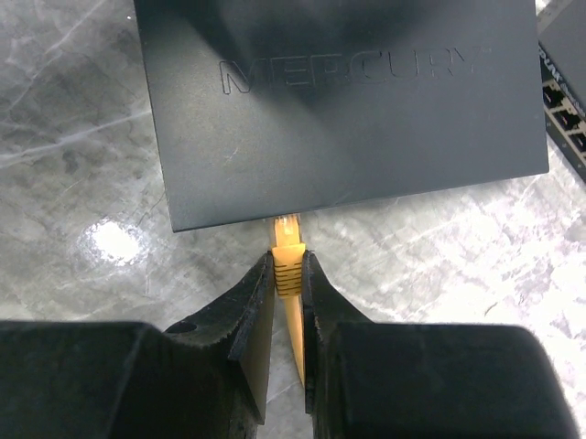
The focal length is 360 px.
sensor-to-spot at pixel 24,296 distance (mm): 133
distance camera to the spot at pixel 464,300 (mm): 178
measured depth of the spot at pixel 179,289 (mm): 146
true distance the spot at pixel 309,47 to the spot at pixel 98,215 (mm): 101
